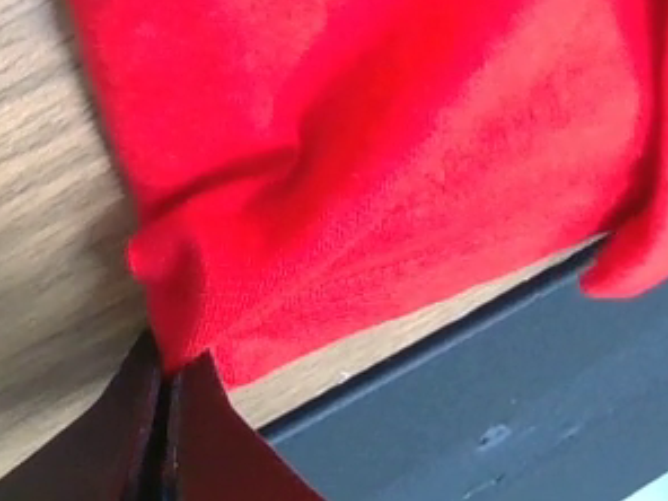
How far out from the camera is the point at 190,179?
12.5 cm

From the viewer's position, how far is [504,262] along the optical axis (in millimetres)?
176

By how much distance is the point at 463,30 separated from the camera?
0.434ft

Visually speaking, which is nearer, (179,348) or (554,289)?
(179,348)

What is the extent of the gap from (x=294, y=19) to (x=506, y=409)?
138 mm

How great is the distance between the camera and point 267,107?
4.95 inches

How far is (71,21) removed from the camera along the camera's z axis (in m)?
0.107

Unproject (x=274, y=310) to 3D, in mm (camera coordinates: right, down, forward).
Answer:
(-10, 10, 146)

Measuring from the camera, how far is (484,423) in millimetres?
227

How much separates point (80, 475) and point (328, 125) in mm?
68

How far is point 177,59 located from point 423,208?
0.055 meters

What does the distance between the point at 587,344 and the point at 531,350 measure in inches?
0.81

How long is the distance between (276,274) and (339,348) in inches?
1.89

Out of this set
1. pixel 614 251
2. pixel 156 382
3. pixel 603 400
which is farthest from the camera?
pixel 603 400

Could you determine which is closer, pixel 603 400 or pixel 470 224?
pixel 470 224

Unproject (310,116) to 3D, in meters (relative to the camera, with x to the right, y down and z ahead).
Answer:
(-0.004, -0.020, 0.132)

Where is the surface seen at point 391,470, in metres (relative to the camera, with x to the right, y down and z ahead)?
(0.013, 0.053, 0.217)

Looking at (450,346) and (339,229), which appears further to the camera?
(450,346)

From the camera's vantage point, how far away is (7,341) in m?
0.131

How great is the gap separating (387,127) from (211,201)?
28 mm

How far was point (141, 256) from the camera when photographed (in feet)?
0.415

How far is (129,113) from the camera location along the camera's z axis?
0.115 metres

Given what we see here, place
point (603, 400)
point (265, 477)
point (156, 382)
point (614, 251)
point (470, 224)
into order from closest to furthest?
1. point (265, 477)
2. point (156, 382)
3. point (470, 224)
4. point (614, 251)
5. point (603, 400)
